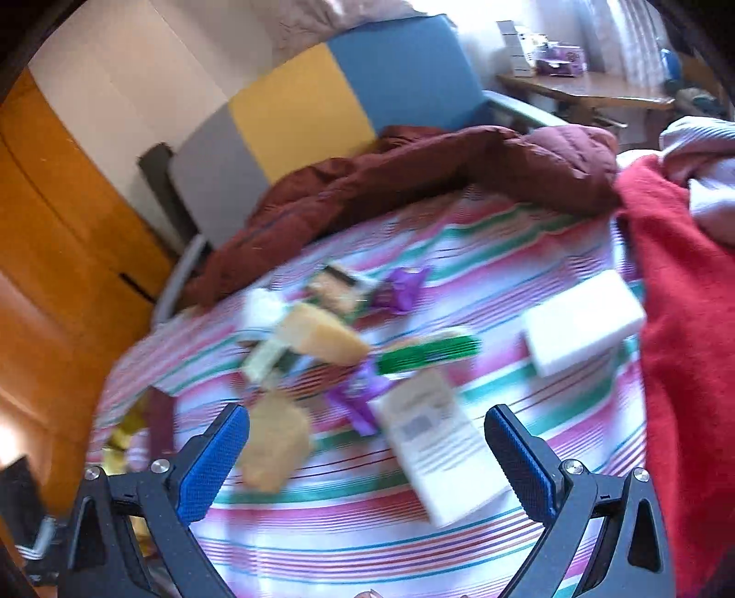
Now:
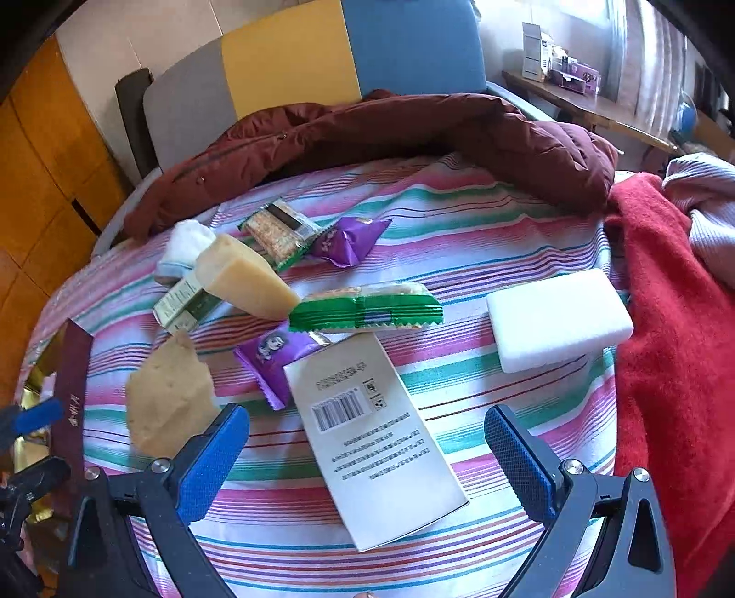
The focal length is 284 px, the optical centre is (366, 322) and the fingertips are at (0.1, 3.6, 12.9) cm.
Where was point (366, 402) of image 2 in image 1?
[435, 417]
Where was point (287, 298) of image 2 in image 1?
[361, 347]
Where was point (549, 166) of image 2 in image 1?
[554, 181]
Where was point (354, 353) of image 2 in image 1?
[422, 383]
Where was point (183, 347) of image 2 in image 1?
[280, 398]
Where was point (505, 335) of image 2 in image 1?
[538, 346]
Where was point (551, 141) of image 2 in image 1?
[550, 158]
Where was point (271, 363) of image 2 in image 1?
[358, 400]
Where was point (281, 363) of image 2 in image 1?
[366, 399]
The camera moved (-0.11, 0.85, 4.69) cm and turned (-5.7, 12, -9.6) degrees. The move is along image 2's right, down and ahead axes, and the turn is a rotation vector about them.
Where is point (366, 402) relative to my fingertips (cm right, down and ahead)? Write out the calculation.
Same point in image 1: (435, 417)
Lens distortion: too large to triangulate
Depth by eye ≈ 12.1 cm
Right of the camera = (x − centre x) × depth ÷ focal length = (366 − 366) × 12.1 ÷ 284 = 0.0 cm
Down from the camera = (y − centre y) × depth ÷ focal length = (402 − 322) × 12.1 ÷ 284 = 3.4 cm
From the fingertips = (right, down, depth) − fingertips = (0.0, 3.4, 12.1) − (0.1, 3.6, 12.9) = (-0.1, -0.2, -0.8) cm
Between the fingers? yes
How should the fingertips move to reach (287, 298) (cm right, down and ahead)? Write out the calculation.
Same point in image 1: (361, 347)
Lens distortion: small
Corrected for the turn = (361, 347) rotated by (5.7, -12, 9.6) degrees = (299, 313)
Shift in y = 313 − 298 = 15 px
Pixels from centre = 313 − 322 = -9 px
Depth = (focal length × move down − pixels from centre × move ahead) ÷ shift = (284 × 0.85 − (-9) × 4.69) ÷ 15 = (241.4 − (-42.21)) ÷ 15 = 283.61 ÷ 15 = 18.9 cm
Right of the camera ≈ -5.4 cm
Down from the camera ≈ -1.7 cm
From the fingertips = (right, down, depth) − fingertips = (-5.4, -1.7, 18.9) − (0.1, 3.6, 12.9) = (-5.5, -5.3, 6.0) cm
Between the fingers? no
